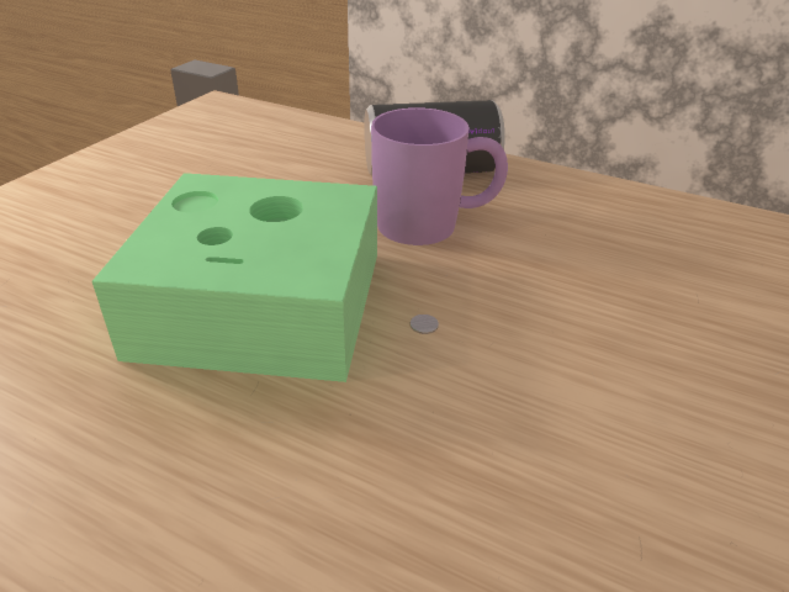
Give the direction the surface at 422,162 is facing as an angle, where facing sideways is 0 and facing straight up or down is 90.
0 degrees
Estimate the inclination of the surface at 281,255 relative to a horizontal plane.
0 degrees
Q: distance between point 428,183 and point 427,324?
11cm
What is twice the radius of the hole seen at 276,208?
4cm
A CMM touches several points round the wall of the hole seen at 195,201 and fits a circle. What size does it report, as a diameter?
3cm
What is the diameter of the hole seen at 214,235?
2cm
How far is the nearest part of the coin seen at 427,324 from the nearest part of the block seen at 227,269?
3cm
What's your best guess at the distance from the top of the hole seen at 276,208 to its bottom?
2cm
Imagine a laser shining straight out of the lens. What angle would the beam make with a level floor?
37 degrees
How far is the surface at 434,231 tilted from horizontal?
83 degrees
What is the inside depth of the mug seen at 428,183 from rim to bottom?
8cm
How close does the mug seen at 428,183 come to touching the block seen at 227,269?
2cm
